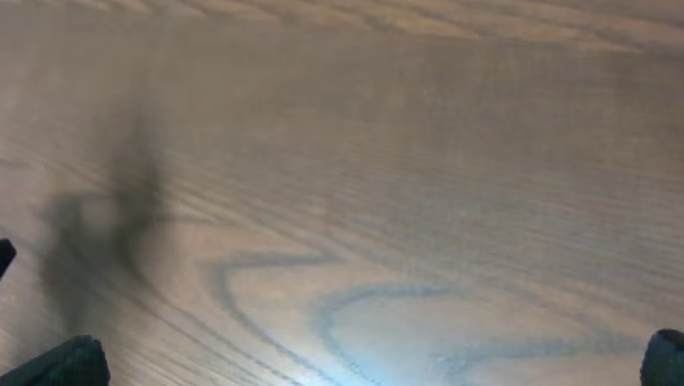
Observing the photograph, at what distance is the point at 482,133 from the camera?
0.37 meters

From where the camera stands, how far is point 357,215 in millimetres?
393

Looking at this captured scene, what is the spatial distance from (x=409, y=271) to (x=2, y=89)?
517 mm

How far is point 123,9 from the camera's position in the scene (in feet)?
1.86

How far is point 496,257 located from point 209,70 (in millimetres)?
301

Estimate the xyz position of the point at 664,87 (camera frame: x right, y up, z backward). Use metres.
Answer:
(0.200, 0.065, -0.329)

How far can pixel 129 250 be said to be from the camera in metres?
0.47

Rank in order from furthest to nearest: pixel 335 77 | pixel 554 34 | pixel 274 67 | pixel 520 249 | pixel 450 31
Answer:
pixel 274 67
pixel 335 77
pixel 450 31
pixel 554 34
pixel 520 249

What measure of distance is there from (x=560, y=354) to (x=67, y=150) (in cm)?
47.4

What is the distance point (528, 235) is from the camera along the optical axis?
0.34 metres

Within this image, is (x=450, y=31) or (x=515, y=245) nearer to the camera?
(x=515, y=245)

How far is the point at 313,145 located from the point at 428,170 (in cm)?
9.6

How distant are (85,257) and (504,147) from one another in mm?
369

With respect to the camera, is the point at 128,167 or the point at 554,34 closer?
the point at 554,34

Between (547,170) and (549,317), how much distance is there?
9.1 centimetres

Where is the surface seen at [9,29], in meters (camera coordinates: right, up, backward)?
(-0.386, 0.190, -0.647)

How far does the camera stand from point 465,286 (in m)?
0.35

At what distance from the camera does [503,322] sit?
33.2 centimetres

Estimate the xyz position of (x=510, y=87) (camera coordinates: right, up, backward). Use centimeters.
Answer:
(11.6, 7.2, -37.1)

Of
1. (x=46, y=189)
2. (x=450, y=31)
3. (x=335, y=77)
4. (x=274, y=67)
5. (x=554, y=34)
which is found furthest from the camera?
(x=46, y=189)

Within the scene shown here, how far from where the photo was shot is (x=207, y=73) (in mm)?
492

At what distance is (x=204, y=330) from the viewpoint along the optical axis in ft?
1.38

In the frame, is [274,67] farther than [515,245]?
Yes
